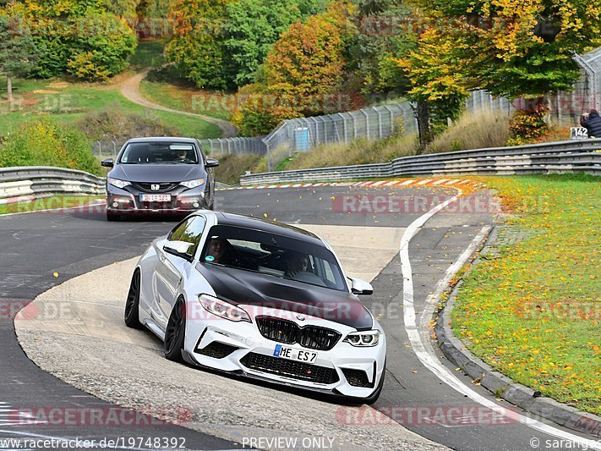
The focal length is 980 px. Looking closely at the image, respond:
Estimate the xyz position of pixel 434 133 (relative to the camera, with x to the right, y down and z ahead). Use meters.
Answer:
(7.32, -5.02, 53.44)

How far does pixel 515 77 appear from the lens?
3993cm

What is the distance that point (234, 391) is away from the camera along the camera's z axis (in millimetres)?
8111

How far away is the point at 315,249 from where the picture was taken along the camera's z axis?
10.5m

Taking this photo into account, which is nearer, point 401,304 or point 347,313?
point 347,313

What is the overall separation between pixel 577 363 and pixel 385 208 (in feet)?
51.2

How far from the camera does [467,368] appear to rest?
10797 millimetres

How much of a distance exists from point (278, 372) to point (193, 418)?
176 cm

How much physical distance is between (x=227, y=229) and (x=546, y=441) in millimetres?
3976

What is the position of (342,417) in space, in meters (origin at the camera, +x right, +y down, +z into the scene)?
(0.35, 1.60, 8.19)

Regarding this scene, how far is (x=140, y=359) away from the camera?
8897 mm

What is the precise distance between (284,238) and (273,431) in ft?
12.4

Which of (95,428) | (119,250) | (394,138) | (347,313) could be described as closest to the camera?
(95,428)

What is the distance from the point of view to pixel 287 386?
879cm

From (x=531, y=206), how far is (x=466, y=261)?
22.4 ft

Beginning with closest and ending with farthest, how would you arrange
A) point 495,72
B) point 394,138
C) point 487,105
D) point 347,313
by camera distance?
point 347,313, point 495,72, point 487,105, point 394,138

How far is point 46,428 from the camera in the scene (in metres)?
6.33

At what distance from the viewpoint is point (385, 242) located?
20008 millimetres

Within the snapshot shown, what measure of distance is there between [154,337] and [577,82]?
32423 millimetres

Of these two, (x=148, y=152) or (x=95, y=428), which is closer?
(x=95, y=428)

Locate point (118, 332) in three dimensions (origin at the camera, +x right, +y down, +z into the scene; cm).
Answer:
(-197, 115, 1057)

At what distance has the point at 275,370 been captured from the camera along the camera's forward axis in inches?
341

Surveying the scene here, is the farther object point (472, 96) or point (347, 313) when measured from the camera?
point (472, 96)
